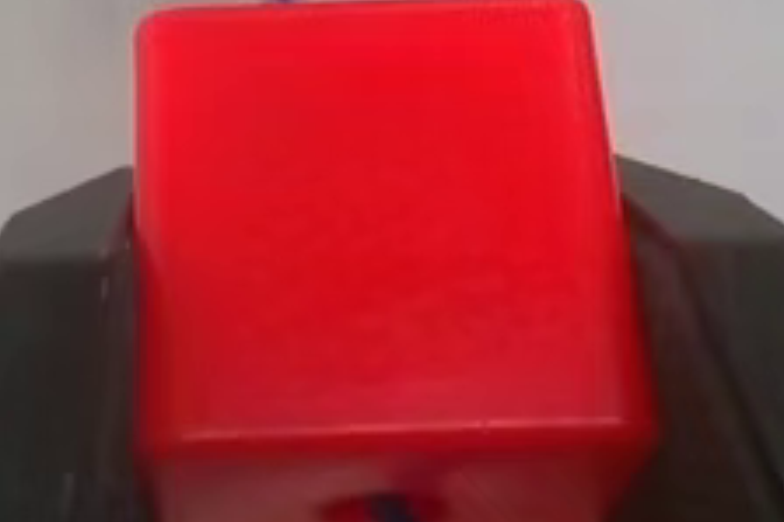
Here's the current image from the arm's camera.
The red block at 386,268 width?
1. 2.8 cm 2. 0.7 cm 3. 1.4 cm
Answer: 1
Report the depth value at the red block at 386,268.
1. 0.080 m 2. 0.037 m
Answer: 1
